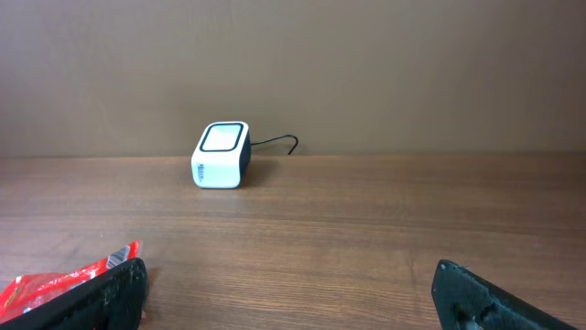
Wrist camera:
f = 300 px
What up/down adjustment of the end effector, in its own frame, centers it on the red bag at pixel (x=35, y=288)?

Down: 17.1 cm.

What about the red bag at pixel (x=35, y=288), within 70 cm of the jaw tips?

Yep.

